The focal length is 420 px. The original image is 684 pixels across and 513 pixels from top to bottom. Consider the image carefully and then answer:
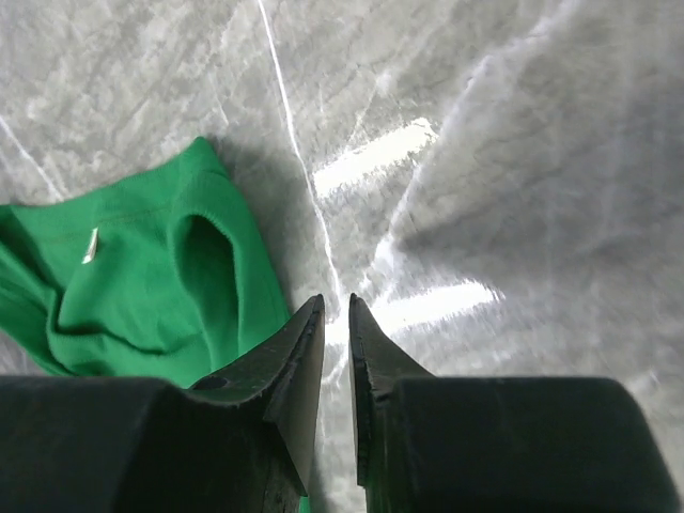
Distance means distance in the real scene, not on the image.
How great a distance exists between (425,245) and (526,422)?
136 mm

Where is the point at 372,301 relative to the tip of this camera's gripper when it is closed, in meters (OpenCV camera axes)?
(0.015, 0.002, 0.035)

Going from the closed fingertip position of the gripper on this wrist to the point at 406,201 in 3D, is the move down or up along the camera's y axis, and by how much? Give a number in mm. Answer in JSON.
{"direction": "up", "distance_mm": 39}

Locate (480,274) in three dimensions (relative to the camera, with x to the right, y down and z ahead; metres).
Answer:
(0.050, 0.008, 0.161)

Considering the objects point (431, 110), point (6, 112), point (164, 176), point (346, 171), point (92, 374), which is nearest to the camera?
point (431, 110)

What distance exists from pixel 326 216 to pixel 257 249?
3.3 centimetres

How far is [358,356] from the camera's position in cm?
9.1

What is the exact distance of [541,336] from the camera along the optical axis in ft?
0.53

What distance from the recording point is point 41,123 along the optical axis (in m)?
0.23

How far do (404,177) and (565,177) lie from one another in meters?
0.06

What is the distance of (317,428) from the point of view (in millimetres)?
226

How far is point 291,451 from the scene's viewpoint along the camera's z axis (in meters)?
0.08

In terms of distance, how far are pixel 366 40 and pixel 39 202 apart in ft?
0.73

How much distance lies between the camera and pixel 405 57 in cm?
14.5

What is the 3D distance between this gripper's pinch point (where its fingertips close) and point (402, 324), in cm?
4.5

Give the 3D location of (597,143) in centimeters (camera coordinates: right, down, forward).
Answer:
(7.8, -3.5, 13.2)

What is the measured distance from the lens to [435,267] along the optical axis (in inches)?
6.60

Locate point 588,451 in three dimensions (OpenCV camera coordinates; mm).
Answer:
(17, 14, 30)

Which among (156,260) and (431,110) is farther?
(156,260)

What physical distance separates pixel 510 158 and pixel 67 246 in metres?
0.25

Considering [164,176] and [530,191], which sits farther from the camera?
[164,176]

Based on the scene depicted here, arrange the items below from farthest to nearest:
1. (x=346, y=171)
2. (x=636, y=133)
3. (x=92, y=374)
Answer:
(x=92, y=374) → (x=346, y=171) → (x=636, y=133)

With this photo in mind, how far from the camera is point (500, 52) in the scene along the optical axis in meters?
0.13

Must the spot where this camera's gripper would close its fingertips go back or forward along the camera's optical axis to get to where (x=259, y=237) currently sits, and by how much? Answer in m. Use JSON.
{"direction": "forward", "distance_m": 0.031}

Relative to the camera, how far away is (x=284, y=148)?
175 mm

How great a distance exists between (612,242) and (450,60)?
82mm
